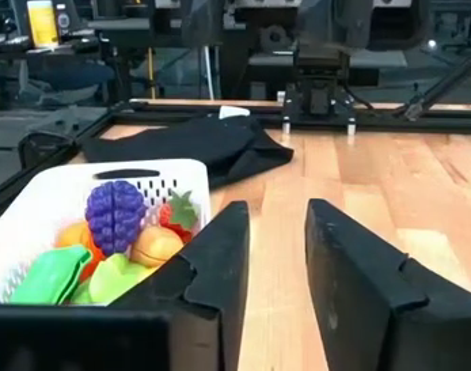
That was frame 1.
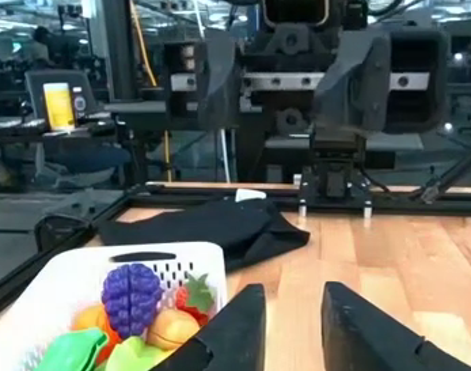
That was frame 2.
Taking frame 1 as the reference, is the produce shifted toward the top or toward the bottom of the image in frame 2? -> toward the bottom
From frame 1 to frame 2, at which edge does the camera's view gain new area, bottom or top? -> top
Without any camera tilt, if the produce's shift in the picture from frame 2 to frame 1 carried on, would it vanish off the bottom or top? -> top
